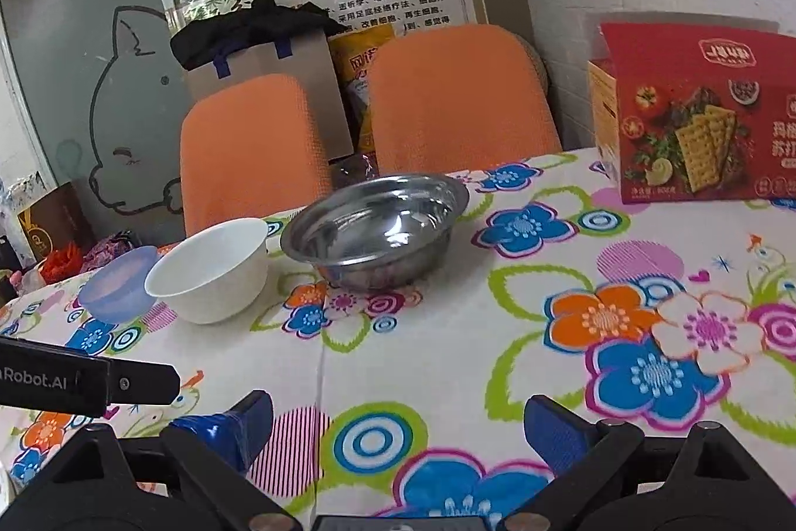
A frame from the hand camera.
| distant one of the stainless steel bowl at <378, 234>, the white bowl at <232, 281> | the stainless steel bowl |
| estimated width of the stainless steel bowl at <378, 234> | 12cm |
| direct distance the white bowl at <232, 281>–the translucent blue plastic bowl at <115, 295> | 14cm |
